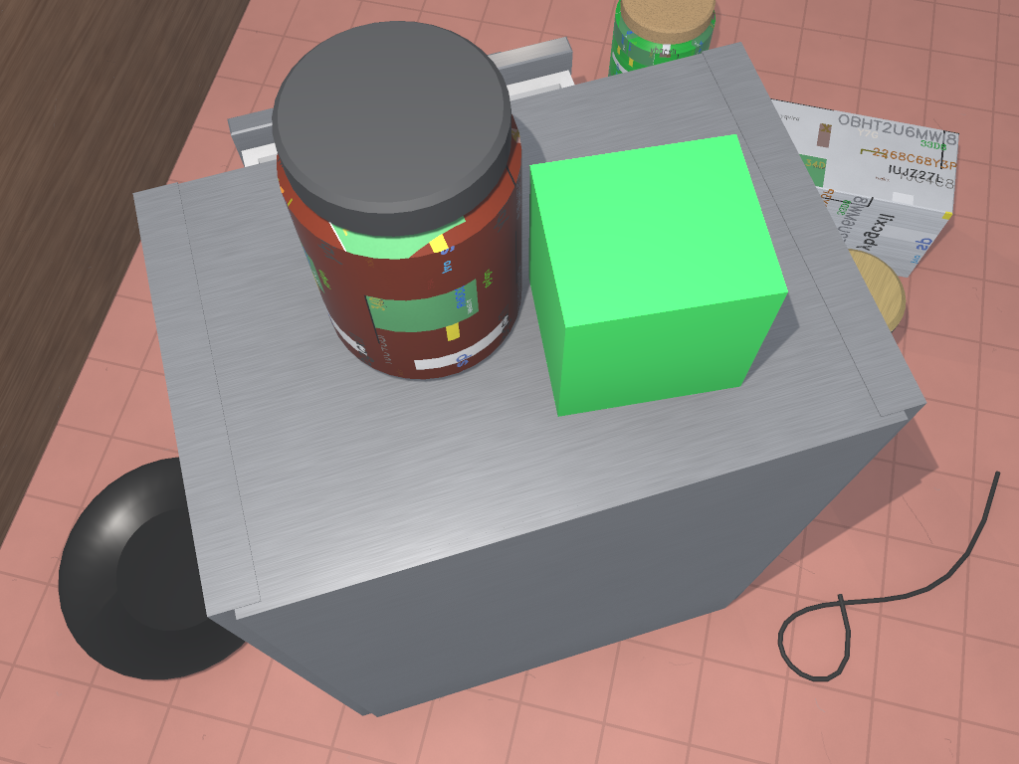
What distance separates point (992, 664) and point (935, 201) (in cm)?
30.8

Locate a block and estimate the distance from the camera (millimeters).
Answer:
[650, 273], 288 millimeters

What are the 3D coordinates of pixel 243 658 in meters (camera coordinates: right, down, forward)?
(-0.173, 0.180, 0.641)

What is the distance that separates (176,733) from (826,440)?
47.2cm

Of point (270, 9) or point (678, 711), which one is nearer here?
point (678, 711)

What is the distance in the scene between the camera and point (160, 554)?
66.6 cm

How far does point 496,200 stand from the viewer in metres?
0.28

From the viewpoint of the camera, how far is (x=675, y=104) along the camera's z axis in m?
0.40

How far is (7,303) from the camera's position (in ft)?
2.93

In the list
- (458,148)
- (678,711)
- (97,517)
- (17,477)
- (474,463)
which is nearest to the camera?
(458,148)

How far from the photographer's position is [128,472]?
2.216 feet

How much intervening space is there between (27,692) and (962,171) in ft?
2.56

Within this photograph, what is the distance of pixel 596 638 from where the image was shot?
59.8cm

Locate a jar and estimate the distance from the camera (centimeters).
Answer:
[405, 193], 25.5 centimeters

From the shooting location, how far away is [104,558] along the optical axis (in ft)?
2.17

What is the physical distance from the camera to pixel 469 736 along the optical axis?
0.62m

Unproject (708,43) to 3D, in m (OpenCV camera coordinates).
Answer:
(0.148, -0.253, 0.738)

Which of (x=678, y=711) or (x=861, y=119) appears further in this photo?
(x=861, y=119)

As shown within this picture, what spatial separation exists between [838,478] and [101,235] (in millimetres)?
859
